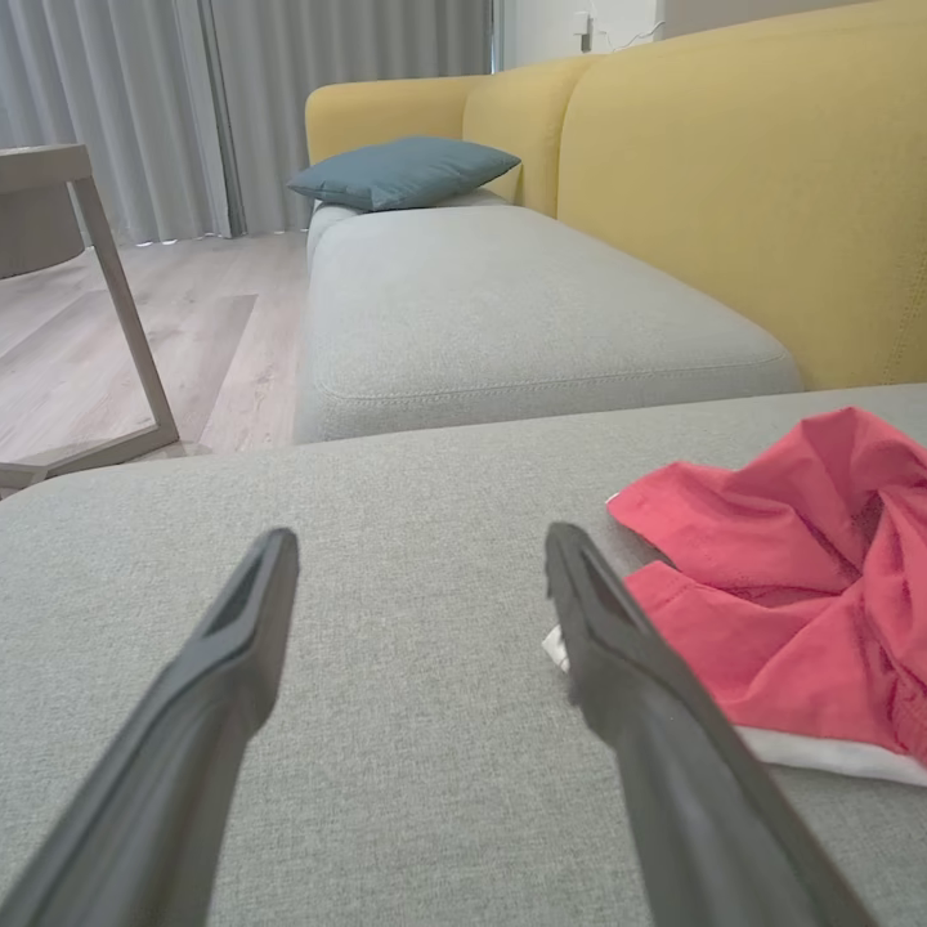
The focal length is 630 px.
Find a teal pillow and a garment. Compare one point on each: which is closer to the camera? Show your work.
Teal pillow: pixel (410, 171), depth ≈ 159.7 cm
Garment: pixel (918, 626), depth ≈ 20.9 cm
Compare the depths: 20.9 < 159.7
Closer: garment
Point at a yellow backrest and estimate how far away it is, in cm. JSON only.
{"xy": [901, 165], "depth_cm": 57.8}
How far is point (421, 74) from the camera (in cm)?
326.3
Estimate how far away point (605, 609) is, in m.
0.085
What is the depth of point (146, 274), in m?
2.751
